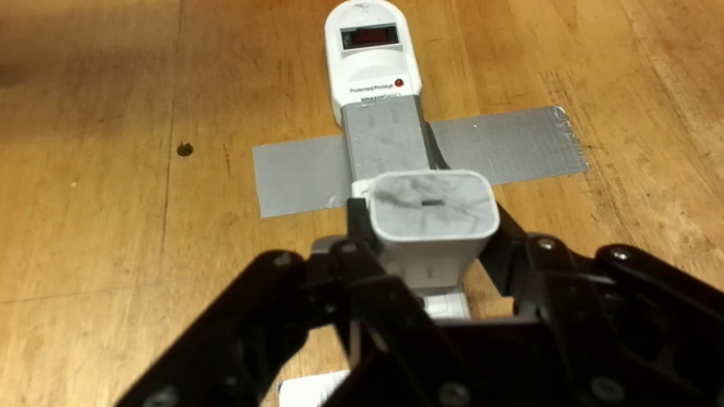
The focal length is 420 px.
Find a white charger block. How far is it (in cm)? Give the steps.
Pixel: (433, 208)
Opposite edges: (376, 234), (498, 225)
Span in pixels = √((498 - 376)² + (234 - 225)²) = 122 px
True span ≈ 4.2 cm
Distance = focal length × true span / span in pixels = 420 × 4.2 / 122 = 14.5 cm
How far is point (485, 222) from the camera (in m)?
0.14
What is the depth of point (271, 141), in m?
0.25
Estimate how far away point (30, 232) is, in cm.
22.8
